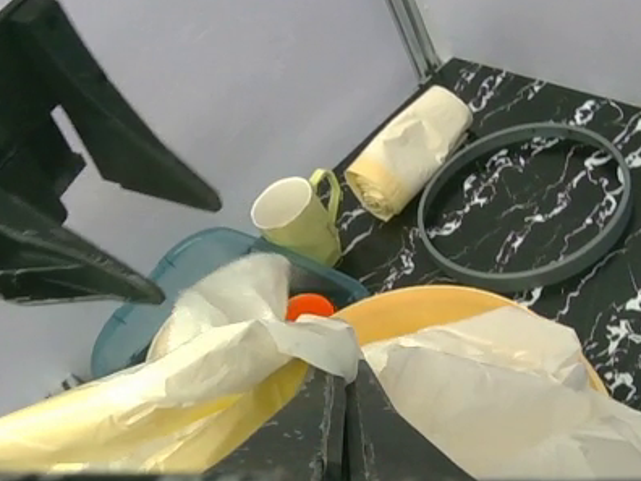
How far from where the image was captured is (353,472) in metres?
0.081

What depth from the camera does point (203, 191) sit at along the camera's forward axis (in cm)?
32.9

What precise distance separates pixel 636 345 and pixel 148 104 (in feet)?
2.095

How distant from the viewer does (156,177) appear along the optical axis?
32.9cm

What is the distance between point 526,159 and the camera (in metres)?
0.792

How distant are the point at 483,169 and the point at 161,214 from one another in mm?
443

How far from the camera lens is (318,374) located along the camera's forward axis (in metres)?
0.125

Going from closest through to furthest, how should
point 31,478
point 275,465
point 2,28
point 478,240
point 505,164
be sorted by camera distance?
point 31,478 < point 275,465 < point 2,28 < point 478,240 < point 505,164

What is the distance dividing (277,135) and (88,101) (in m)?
0.656

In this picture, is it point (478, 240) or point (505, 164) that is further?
point (505, 164)

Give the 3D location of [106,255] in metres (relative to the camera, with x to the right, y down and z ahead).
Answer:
(-0.095, 0.007, 0.288)

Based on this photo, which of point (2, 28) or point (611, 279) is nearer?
point (2, 28)

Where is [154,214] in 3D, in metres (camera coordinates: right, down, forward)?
(-0.229, -0.035, 0.896)

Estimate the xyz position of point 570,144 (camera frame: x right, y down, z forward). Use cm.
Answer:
(30.9, -11.7, 77.5)

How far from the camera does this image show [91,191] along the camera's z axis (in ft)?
2.743

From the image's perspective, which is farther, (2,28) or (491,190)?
(491,190)

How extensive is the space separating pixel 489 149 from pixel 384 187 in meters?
0.152

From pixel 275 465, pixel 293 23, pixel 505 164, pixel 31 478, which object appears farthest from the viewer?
pixel 293 23

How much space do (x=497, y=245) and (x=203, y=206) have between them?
47.3 centimetres

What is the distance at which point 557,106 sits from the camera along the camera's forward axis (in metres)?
0.828

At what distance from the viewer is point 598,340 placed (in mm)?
594

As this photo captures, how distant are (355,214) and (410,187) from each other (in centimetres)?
9.1

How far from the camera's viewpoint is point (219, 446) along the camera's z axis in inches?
5.39
